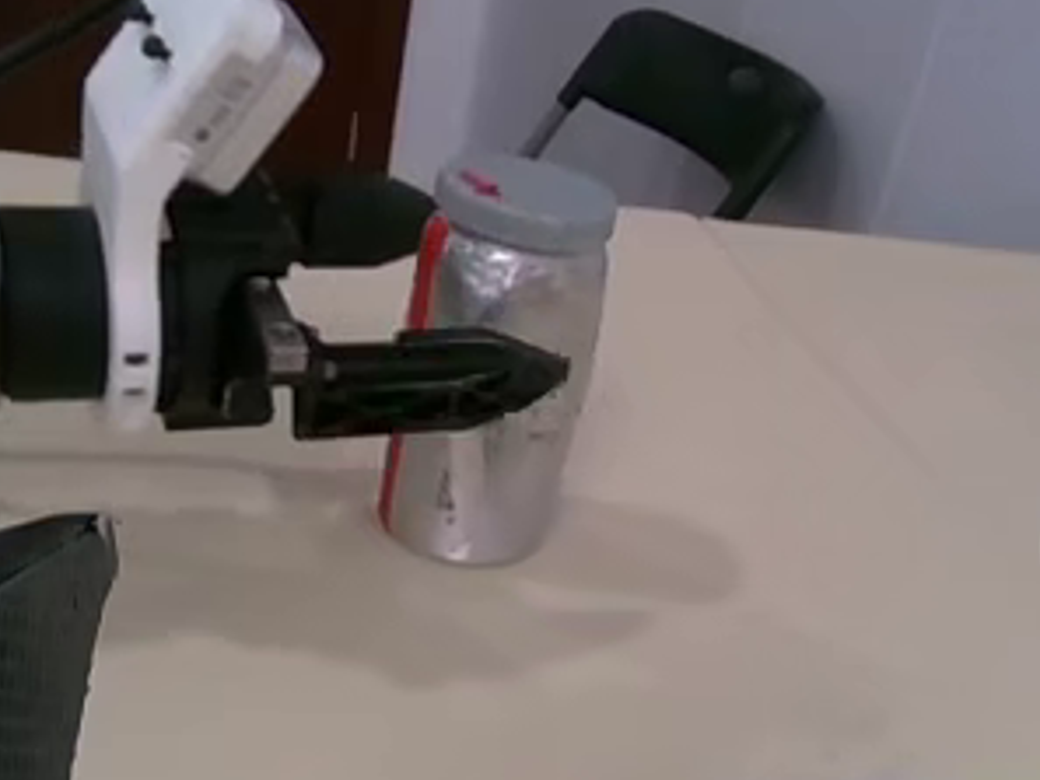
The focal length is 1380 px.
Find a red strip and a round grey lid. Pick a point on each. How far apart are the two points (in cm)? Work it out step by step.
Red strip: at (439, 225), depth ≈ 37.7 cm
Round grey lid: at (516, 204), depth ≈ 37.1 cm
Gap in the image plane ≈ 2.1 cm
Depth gap = 37.7 − 37.1 = 0.6 cm
Distance = √(gap in the image plane² + depth gap²) = √(2.1² + 0.6²) = 2.2 cm
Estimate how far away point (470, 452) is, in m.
0.388
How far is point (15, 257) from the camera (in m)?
0.315
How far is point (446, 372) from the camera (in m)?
0.348
